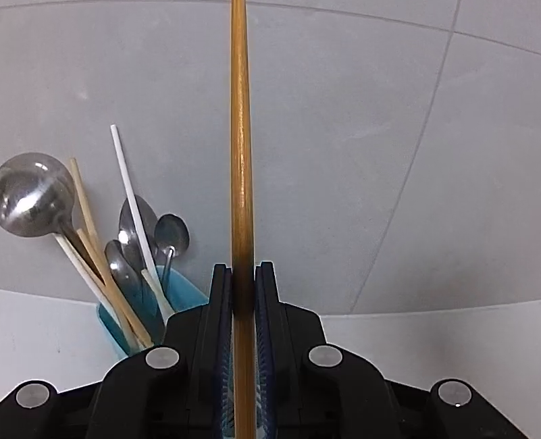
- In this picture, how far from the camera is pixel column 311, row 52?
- Close to 268 mm.
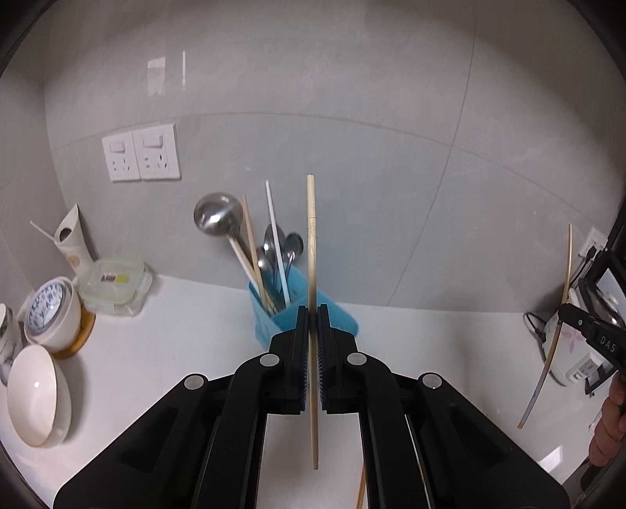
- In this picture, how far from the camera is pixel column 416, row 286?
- Close to 434 mm.
